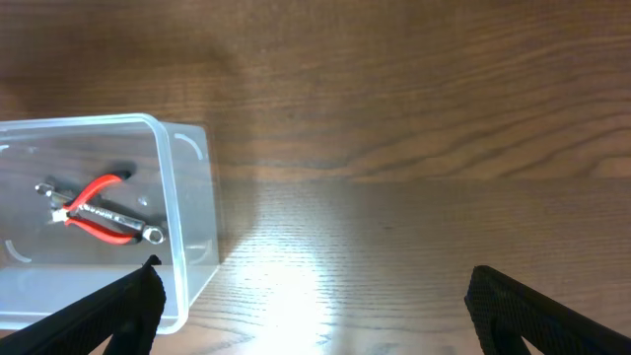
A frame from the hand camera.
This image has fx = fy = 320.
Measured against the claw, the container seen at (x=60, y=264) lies left.
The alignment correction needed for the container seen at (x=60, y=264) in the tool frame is 31 cm to the left and 19 cm down.
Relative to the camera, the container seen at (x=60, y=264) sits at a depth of 39 cm.
